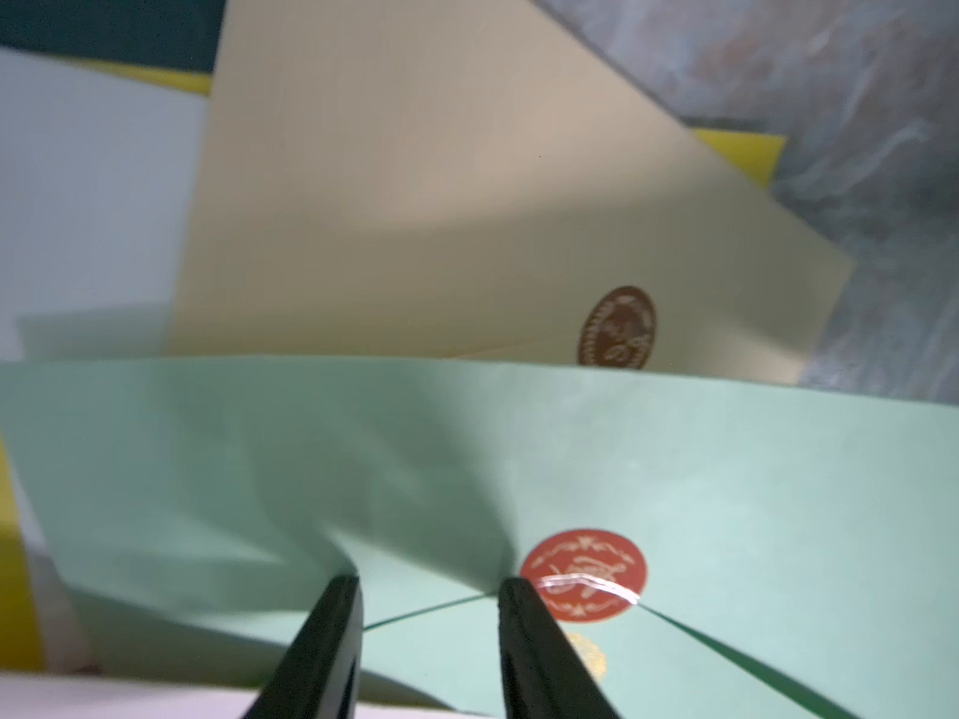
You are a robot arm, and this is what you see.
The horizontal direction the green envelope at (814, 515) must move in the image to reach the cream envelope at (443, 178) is left.
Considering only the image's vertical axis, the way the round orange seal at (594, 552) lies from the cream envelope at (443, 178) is down.
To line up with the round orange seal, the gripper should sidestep right.
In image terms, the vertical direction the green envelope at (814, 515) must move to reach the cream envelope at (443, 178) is up.
